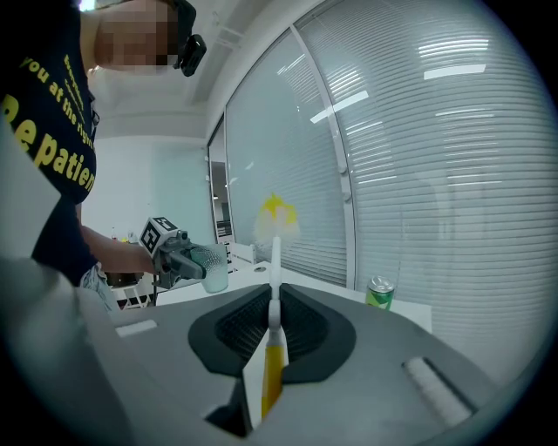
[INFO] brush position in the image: 275,262
